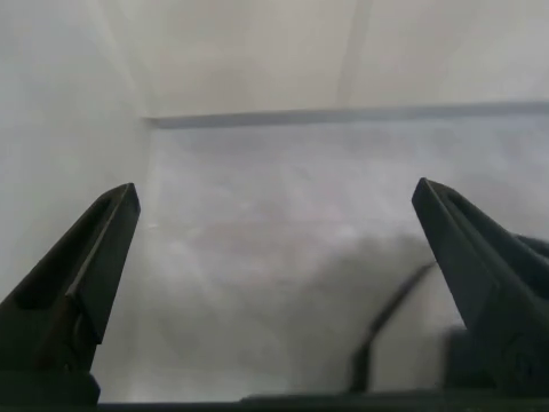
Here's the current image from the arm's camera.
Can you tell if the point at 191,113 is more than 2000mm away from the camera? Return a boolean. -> False
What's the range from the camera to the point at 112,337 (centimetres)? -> Approximately 60.3cm
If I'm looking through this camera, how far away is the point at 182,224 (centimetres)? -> Approximately 78.2cm
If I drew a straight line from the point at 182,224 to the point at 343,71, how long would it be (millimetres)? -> Approximately 441mm
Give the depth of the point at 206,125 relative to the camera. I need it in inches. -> Approximately 34.6in
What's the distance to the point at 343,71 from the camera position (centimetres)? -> Approximately 69.0cm
